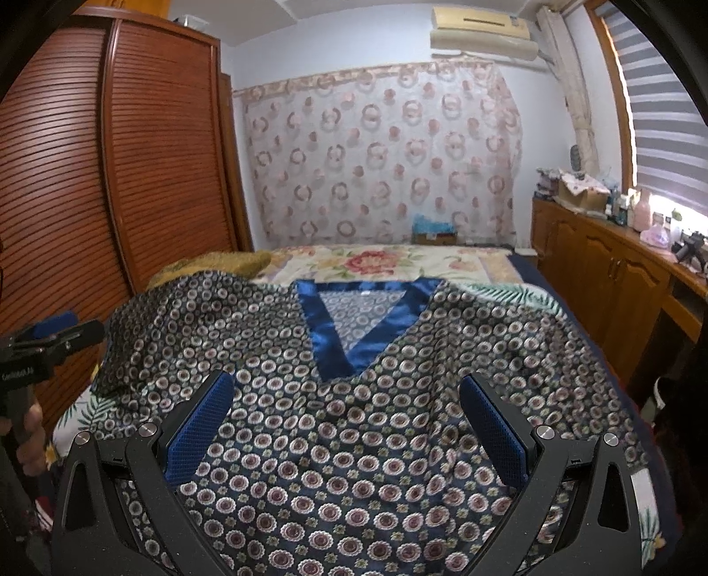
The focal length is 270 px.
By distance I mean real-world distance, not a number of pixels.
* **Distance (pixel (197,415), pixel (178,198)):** 1206 mm.
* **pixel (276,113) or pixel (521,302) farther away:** Pixel (276,113).
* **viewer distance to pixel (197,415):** 73 mm.
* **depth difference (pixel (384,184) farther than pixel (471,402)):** 1905 mm.
